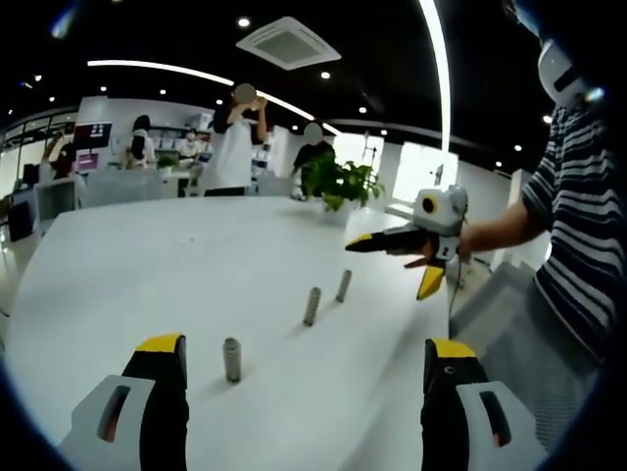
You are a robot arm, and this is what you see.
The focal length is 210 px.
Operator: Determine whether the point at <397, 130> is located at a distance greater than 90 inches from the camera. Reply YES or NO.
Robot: YES
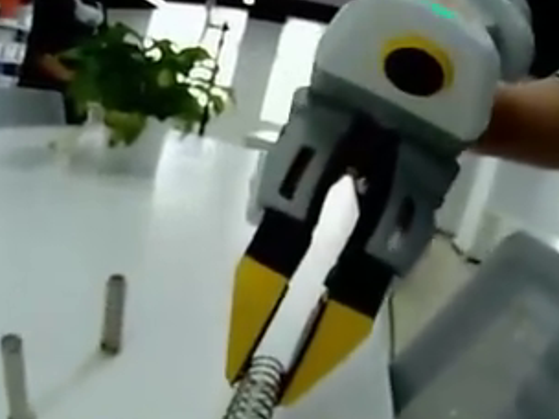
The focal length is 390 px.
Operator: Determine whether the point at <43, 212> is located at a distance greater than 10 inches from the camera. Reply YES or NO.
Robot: YES
